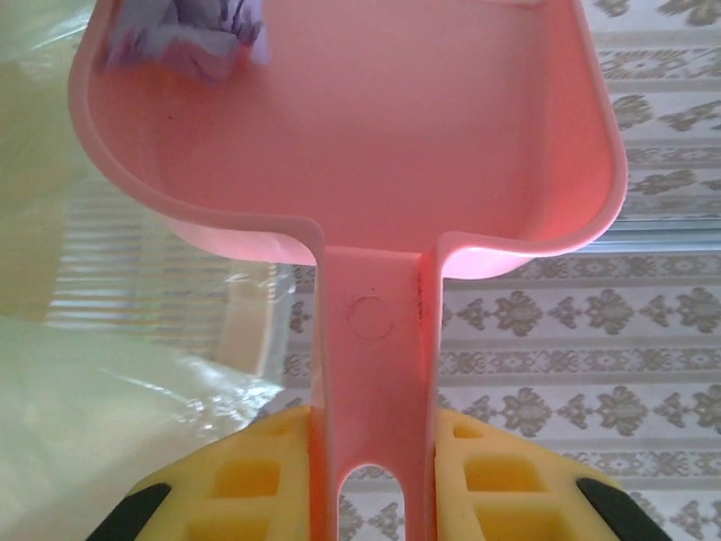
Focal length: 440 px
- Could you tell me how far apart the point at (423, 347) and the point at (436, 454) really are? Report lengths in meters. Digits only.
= 0.02
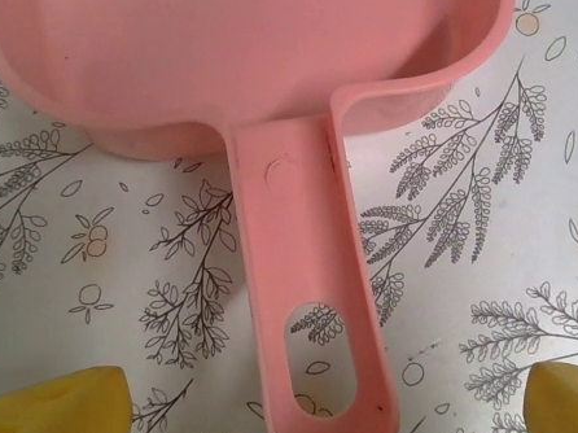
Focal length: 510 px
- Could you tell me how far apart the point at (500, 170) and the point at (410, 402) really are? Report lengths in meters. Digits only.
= 0.07
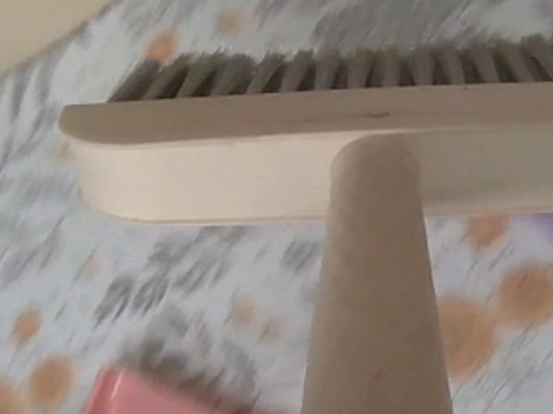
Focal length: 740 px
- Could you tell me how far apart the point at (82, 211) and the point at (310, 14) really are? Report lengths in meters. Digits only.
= 0.17
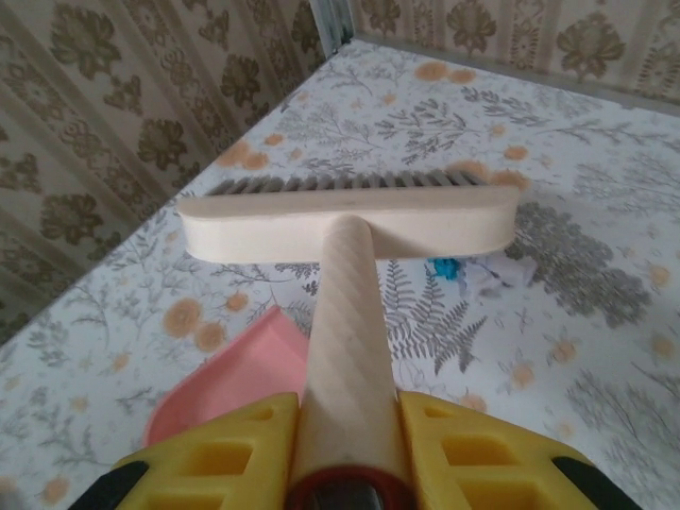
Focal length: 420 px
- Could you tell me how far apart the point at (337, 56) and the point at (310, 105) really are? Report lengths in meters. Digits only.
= 0.11
